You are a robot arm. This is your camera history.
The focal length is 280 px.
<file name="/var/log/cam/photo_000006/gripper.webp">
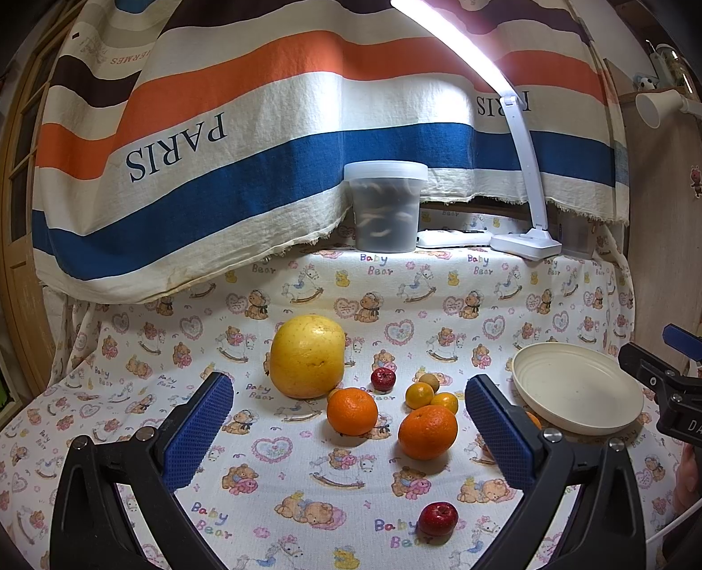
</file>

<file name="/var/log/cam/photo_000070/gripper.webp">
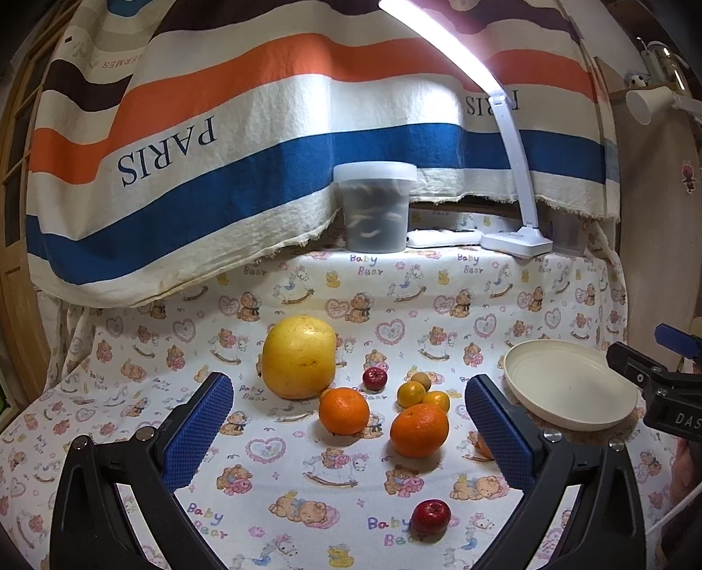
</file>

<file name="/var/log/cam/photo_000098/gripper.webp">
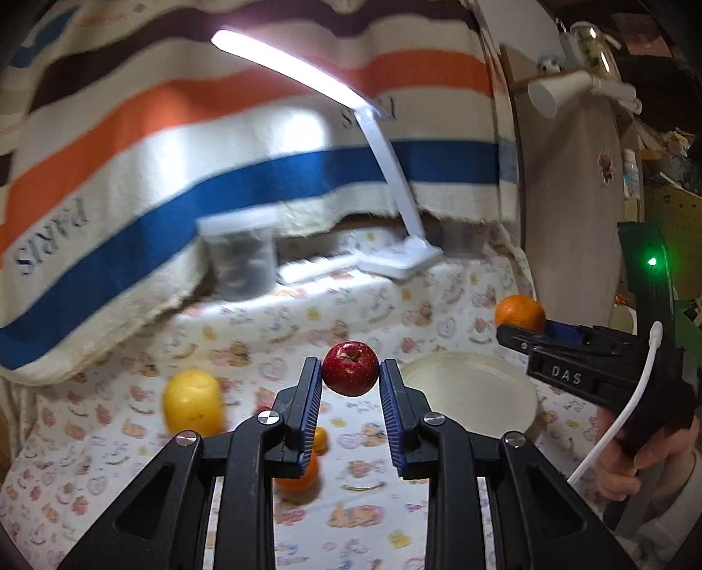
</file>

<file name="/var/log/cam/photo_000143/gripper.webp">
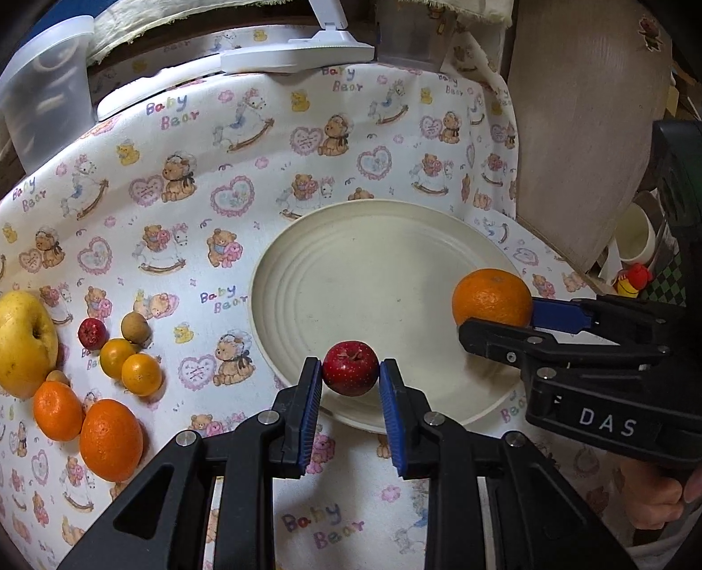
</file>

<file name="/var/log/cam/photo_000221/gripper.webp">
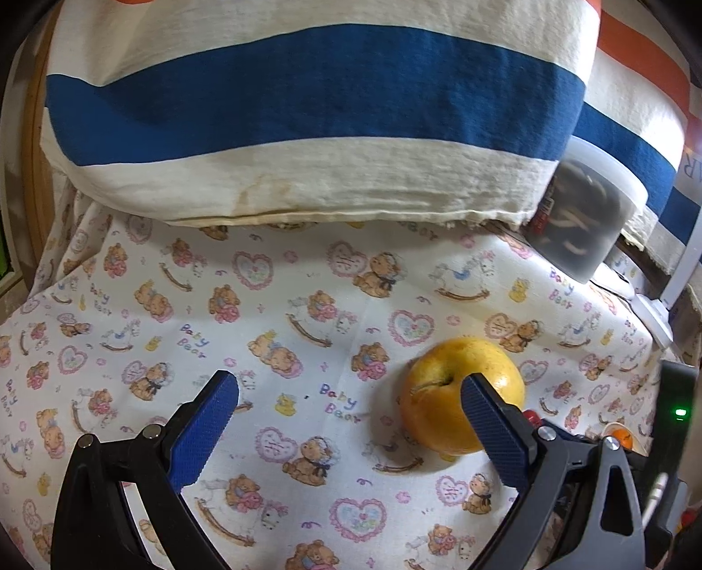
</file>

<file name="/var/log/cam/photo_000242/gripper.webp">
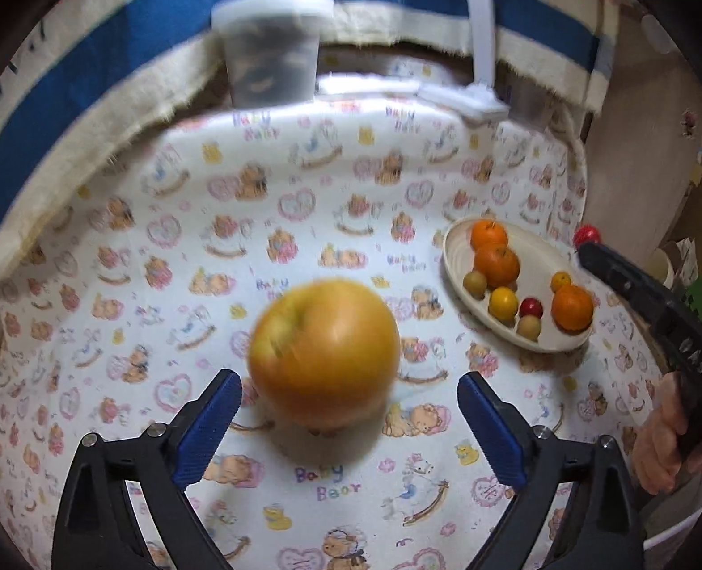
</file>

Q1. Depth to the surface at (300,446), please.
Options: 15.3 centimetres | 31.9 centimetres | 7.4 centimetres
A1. 15.3 centimetres

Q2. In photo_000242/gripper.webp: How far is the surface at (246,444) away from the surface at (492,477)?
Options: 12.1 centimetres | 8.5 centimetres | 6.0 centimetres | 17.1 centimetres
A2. 17.1 centimetres

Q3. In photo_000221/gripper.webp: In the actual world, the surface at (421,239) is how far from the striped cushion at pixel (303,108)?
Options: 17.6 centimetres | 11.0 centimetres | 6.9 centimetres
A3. 11.0 centimetres

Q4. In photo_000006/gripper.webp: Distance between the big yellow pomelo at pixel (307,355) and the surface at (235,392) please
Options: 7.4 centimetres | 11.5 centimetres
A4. 11.5 centimetres

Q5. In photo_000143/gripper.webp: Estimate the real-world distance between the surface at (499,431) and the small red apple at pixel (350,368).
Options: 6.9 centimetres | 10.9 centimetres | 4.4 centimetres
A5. 10.9 centimetres

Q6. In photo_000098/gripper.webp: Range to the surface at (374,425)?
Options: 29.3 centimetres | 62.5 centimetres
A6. 29.3 centimetres

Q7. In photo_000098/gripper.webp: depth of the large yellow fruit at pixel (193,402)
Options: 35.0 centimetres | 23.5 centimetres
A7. 23.5 centimetres

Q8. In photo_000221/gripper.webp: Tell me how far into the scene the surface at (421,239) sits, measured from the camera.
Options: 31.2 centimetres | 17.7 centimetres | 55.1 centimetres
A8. 17.7 centimetres

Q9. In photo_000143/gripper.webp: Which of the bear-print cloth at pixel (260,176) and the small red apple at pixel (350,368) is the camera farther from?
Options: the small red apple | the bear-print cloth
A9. the bear-print cloth

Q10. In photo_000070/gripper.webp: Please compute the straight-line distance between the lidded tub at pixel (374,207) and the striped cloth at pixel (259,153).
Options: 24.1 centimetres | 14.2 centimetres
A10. 14.2 centimetres

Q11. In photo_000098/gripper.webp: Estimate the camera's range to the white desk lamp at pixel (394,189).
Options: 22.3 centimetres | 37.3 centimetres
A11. 37.3 centimetres

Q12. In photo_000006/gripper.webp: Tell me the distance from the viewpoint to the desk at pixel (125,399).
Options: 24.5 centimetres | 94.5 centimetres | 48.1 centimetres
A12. 24.5 centimetres

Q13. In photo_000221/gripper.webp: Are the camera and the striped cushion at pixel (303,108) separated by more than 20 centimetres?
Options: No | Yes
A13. No

